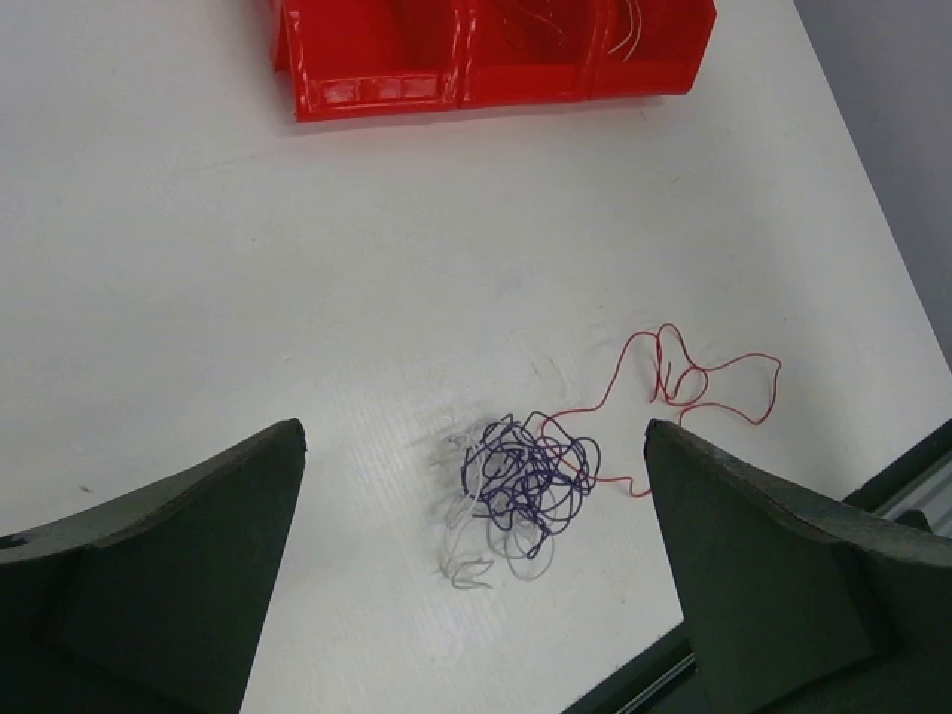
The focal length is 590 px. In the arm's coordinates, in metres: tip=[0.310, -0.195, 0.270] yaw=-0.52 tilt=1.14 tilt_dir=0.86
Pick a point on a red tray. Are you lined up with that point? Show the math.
Red tray: at (372, 82)
Where the gripper would land if it went straight down: (322, 470)
Offset right in the picture ≈ 0.010 m
Offset up in the picture ≈ 0.258 m
Picture right, in the arm's axes = (cos(yaw), sin(yaw)) = (cos(-0.52), sin(-0.52)) = (0.868, -0.497)
Picture up, in the arm's axes = (-sin(yaw), cos(yaw)) = (0.497, 0.868)
Move = offset right * picture right + offset up * picture up = 0.010 * (0.868, -0.497) + 0.258 * (0.497, 0.868) = (0.137, 0.219) m
Goal = tip + move = (0.310, -0.195) + (0.137, 0.219) = (0.447, 0.024) m
Length of the move = sqrt(0.137^2 + 0.219^2) = 0.258 m
Lined up (within 0.02 m)? 0.258 >= 0.02, so no
